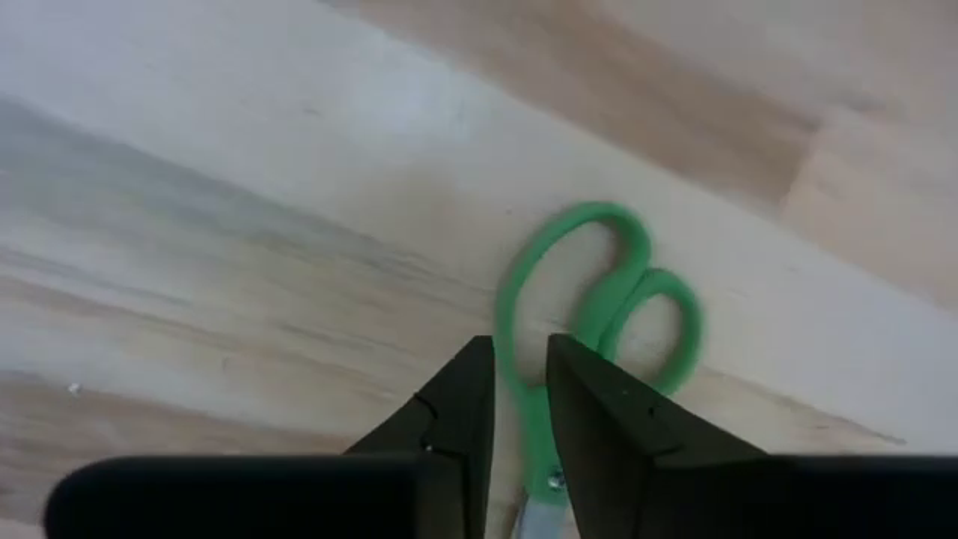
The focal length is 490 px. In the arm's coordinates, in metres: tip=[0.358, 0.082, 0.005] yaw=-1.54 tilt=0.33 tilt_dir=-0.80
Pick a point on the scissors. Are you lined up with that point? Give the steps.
Scissors: pixel (600, 300)
Going straight down, the gripper lands at: (507, 342)
Offset right in the picture ≈ 0.024 m
Offset up in the picture ≈ 0.010 m
Picture right, in the arm's axes = (cos(yaw), sin(yaw)) = (cos(-1.54), sin(-1.54)) = (0.031, -1.000)
Picture up, in the arm's axes = (-sin(yaw), cos(yaw)) = (1.000, 0.031)
Move = offset right × picture right + offset up × picture up = 0.024 × (0.031, -1.000) + 0.010 × (1.000, 0.031) = (0.011, -0.024) m
Goal = tip + move = (0.358, 0.082) + (0.011, -0.024) = (0.369, 0.058) m
Distance to move = √(0.011² + (-0.024)²) = 0.026 m
Lined up (within 0.02 m)? 0.026 ≥ 0.02, so no
